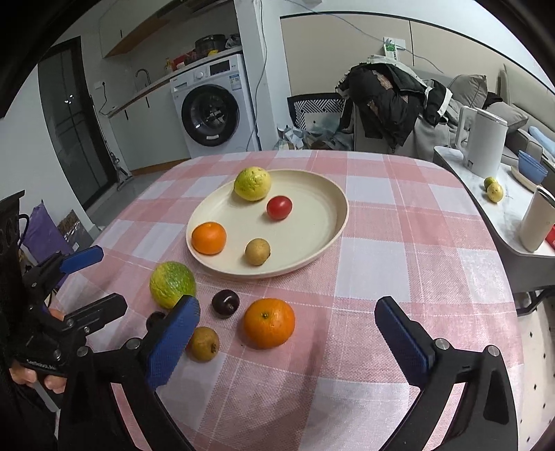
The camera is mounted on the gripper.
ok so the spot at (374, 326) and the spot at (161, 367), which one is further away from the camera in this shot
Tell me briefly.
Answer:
The spot at (374, 326), by depth.
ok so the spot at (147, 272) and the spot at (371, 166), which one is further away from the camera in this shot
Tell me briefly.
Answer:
The spot at (371, 166), by depth.
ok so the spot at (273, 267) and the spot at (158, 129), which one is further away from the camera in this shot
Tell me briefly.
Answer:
The spot at (158, 129), by depth.
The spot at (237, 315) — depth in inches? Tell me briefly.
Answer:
Around 7.1 inches.
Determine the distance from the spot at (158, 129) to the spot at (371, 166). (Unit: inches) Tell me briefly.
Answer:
Around 76.5 inches.
